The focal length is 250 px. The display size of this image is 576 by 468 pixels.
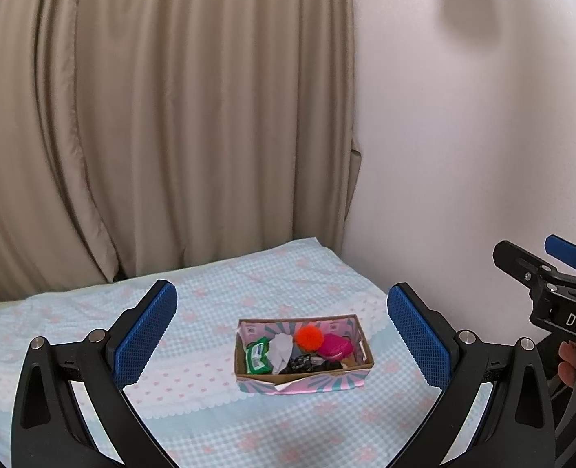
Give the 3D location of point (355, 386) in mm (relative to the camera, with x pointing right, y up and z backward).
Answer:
(169, -386, -534)

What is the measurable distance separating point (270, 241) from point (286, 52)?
798mm

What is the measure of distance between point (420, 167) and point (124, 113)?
3.375 feet

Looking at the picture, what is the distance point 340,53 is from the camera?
0.828m

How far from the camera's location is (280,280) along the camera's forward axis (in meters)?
0.882

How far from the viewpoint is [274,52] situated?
0.742 metres

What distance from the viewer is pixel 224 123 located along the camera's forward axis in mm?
797

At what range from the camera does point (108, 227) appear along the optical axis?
769mm

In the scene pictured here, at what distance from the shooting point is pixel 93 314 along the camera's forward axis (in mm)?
642

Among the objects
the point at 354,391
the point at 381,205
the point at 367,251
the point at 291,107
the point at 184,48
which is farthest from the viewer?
the point at 367,251

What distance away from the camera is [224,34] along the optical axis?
0.630 meters

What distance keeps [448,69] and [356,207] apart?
0.706 meters

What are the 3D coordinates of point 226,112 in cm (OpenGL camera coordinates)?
(-21.4, 41.6, -77.9)

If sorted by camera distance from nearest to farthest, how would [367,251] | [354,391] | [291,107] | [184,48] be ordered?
[354,391] → [184,48] → [291,107] → [367,251]

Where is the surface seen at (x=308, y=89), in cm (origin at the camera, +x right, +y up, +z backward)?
(8.7, 58.0, -89.9)

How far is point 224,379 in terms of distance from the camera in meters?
0.554

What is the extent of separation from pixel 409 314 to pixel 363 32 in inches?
43.47

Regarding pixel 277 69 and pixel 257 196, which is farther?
pixel 257 196

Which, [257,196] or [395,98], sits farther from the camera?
[257,196]

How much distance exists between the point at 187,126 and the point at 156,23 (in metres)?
0.389

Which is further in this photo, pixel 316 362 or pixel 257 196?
pixel 257 196

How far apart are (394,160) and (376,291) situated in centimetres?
48.3

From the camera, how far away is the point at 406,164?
0.802 meters
